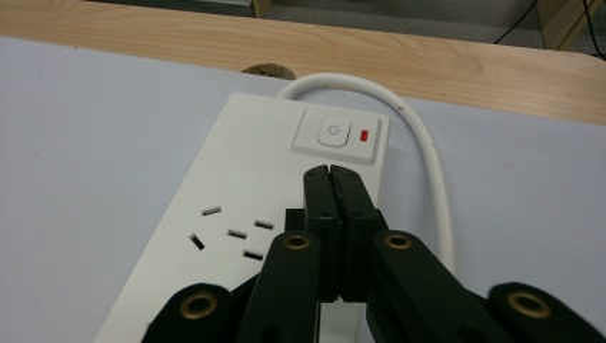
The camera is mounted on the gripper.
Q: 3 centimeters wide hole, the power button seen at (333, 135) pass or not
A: yes
